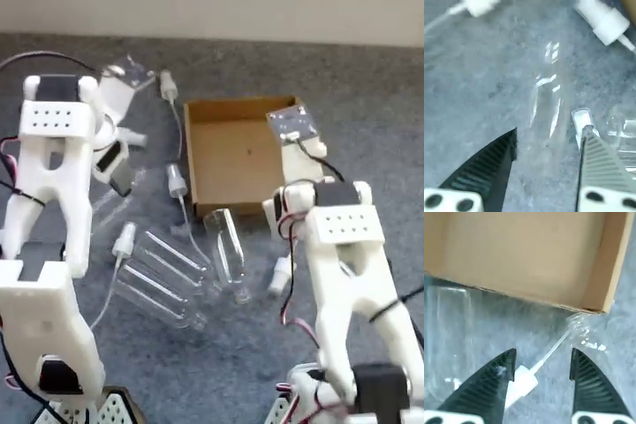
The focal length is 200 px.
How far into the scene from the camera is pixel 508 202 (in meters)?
0.237

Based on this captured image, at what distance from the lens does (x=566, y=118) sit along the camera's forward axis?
0.646 ft

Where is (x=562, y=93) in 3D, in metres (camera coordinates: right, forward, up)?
(0.030, 0.188, 0.011)

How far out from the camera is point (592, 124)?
199mm

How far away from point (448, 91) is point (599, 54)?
0.467 ft

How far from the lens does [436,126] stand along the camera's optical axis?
20.3 centimetres

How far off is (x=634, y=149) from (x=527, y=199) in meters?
0.130

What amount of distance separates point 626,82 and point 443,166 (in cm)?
20.8

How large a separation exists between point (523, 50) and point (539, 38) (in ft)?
0.055

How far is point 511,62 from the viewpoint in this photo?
177 millimetres

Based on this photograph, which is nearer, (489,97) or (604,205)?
(604,205)

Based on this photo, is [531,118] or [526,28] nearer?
[526,28]

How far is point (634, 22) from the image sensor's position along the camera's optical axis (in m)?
0.160

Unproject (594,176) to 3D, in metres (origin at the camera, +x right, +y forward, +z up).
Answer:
(0.028, 0.087, -0.030)

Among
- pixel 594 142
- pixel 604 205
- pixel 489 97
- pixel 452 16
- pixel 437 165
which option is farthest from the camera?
pixel 437 165

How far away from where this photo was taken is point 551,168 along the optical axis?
218 mm

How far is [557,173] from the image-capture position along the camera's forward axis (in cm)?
22.0

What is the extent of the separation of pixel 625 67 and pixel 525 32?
0.092m

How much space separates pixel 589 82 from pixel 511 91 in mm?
72

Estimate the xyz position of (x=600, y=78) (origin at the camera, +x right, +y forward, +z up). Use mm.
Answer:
(63, 182, 25)

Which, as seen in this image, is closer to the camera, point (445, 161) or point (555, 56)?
point (555, 56)

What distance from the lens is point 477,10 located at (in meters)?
0.160

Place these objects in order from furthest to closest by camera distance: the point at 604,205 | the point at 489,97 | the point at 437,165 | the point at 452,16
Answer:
the point at 437,165, the point at 489,97, the point at 452,16, the point at 604,205
